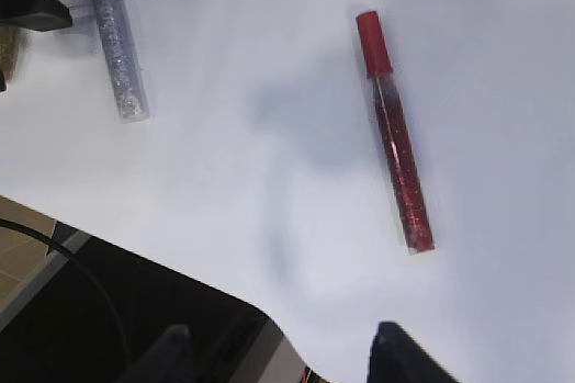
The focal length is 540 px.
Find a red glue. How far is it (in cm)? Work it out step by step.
Location: (396, 148)
Edge pixels: (364, 12), (421, 251)
Size in the image = √((421 − 364)² + (251 − 12)²) = 246 px
True size ≈ 12.9 cm
Depth = focal length × true size ÷ size in the image = 540 × 12.9 ÷ 246 = 28.3 cm
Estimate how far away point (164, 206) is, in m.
0.320
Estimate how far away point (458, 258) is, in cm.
30.0
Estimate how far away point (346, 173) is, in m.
0.303
